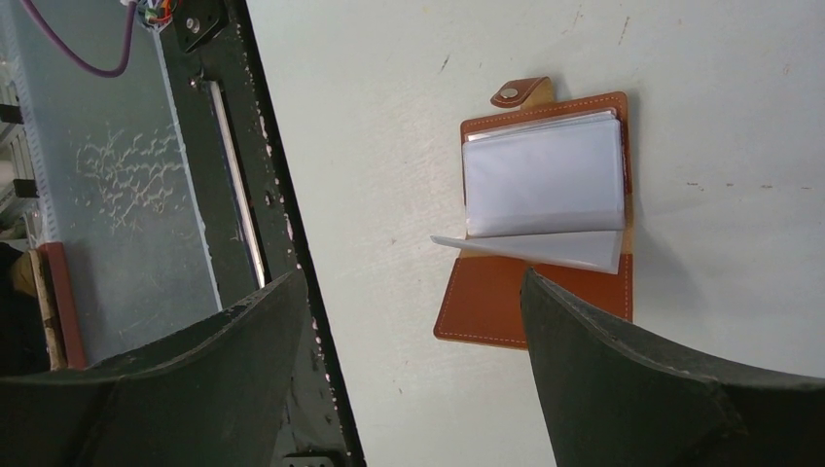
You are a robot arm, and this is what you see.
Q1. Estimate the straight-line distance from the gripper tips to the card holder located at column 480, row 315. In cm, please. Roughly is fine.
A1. The gap is 10 cm.

